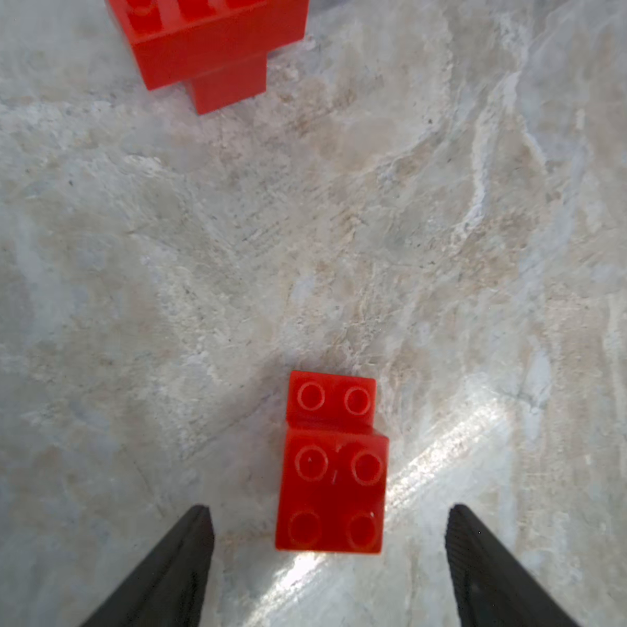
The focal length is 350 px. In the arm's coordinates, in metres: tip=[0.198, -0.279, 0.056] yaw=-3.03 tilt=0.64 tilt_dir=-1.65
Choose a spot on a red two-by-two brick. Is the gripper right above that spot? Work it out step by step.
Red two-by-two brick: pixel (333, 492)
Spot straight below the gripper: (328, 509)
Offset right in the picture: about 0.002 m
Offset up in the picture: about 0.005 m
Picture right, in the arm's axes = (cos(yaw), sin(yaw)) = (cos(-3.03), sin(-3.03)) = (-0.994, -0.111)
Picture up, in the arm's axes = (-sin(yaw), cos(yaw)) = (0.111, -0.994)
Move = offset right * picture right + offset up * picture up = 0.002 * (-0.994, -0.111) + 0.005 * (0.111, -0.994) = (-0.001, -0.005) m
Target = tip + move = (0.198, -0.279) + (-0.001, -0.005) = (0.197, -0.284) m
Distance to move = sqrt((-0.001)^2 + (-0.005)^2) = 0.005 m
Lined up (within 0.02 m)? 0.005 < 0.02, so yes
